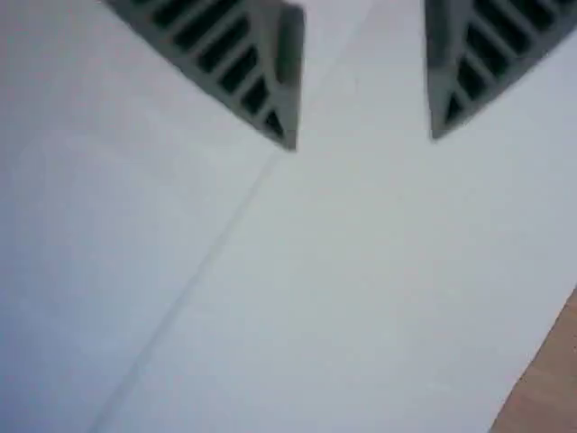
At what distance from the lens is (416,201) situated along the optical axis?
258mm

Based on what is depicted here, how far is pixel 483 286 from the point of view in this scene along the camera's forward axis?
24.3cm

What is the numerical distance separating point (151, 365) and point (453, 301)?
18.7cm

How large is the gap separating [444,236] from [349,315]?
0.249 ft

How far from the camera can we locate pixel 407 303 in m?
0.25

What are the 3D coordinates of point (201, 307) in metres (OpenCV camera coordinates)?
(-0.054, 0.056, 0.253)

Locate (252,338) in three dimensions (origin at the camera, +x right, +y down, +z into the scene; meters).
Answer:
(-0.021, 0.074, 0.249)

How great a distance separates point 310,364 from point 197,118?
0.555 feet

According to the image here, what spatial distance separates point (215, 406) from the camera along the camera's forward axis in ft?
0.80

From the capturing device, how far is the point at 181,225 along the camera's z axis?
0.859 feet

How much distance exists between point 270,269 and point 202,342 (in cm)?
6.1

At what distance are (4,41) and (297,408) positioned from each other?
0.28 meters

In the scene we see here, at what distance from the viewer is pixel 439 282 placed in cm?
24.5

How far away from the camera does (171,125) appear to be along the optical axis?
262 mm

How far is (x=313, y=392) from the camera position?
0.789ft

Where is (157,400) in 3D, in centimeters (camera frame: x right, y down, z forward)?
(-7.9, 11.1, 24.7)

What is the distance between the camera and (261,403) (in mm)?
242

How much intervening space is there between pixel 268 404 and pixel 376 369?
67 millimetres
